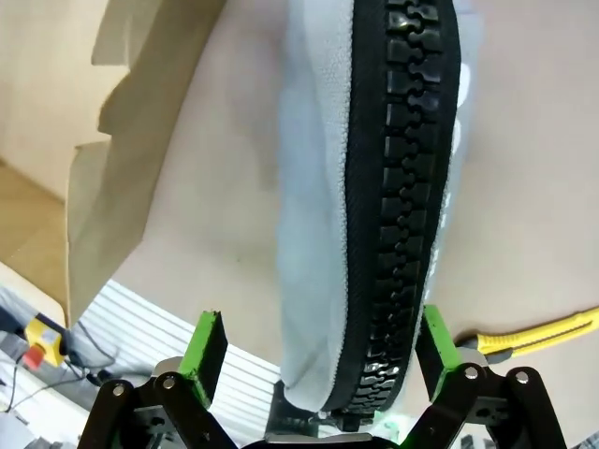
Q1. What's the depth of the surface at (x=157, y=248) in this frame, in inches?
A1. 8.5 in

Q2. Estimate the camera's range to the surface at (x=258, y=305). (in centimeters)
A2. 22.9 cm

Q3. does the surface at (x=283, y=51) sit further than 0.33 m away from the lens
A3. nope

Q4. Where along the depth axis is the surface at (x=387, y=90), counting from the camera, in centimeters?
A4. 7.5 cm

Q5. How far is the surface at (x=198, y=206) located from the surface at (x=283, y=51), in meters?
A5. 0.100 m

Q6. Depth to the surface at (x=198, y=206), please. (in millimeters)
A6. 195 mm

